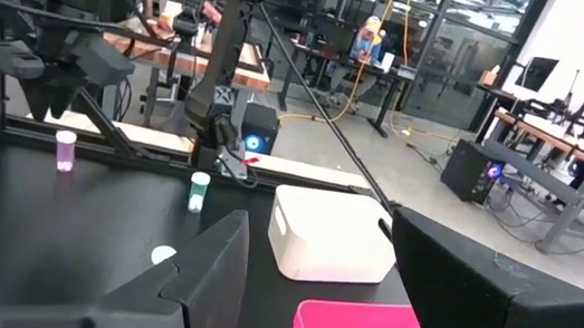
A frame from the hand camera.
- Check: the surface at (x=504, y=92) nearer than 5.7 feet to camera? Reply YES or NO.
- NO
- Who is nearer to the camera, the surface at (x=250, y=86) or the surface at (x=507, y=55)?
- Pretty sure it's the surface at (x=250, y=86).
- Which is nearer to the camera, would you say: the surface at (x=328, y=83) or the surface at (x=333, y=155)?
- The nearer one is the surface at (x=333, y=155).
